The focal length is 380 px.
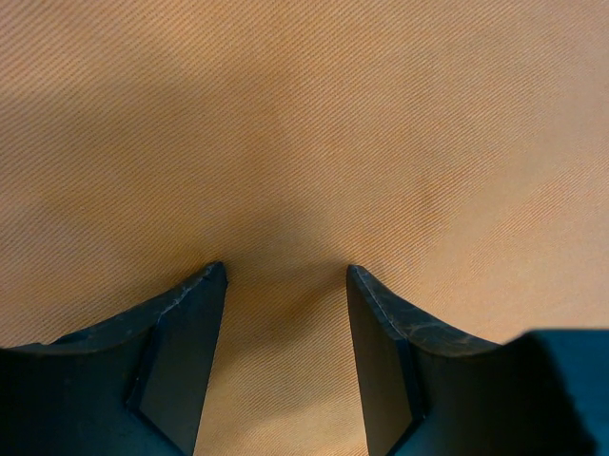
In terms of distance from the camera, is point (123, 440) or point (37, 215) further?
point (37, 215)

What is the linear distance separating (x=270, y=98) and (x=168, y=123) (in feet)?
0.12

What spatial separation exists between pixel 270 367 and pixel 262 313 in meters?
0.03

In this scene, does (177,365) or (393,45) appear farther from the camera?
(393,45)

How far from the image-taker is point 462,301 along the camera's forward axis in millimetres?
186

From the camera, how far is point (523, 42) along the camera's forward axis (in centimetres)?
14.8

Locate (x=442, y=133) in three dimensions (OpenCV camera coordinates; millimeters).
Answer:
(60, -41, 154)

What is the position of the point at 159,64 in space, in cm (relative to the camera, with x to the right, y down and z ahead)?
(-4.6, -5.6, 12.3)

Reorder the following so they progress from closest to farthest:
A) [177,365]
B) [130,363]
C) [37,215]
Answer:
[130,363] → [177,365] → [37,215]

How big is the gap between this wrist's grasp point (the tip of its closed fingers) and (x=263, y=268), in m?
0.01

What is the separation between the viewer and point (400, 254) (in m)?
0.17

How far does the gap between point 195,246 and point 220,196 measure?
2.2 cm

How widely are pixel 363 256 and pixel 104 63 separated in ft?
0.40

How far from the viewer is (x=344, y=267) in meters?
0.16

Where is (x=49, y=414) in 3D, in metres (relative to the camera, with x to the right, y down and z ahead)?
(-0.036, 0.026, 0.053)

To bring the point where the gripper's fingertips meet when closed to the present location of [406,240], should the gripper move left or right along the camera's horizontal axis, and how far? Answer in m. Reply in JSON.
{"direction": "right", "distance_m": 0.054}

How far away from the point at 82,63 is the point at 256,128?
0.06 meters

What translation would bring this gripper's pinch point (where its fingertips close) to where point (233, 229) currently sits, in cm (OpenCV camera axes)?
(-1.9, -1.8, -0.4)

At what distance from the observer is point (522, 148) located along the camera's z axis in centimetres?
16.4

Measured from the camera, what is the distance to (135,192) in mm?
133

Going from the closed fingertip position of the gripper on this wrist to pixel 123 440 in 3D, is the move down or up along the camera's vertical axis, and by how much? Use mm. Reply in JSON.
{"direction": "down", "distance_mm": 24}

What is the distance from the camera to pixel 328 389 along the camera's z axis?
0.607 ft

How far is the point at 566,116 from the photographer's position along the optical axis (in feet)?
0.54

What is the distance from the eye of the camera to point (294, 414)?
0.613ft

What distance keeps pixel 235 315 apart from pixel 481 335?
13.1 cm

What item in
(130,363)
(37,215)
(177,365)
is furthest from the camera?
(37,215)
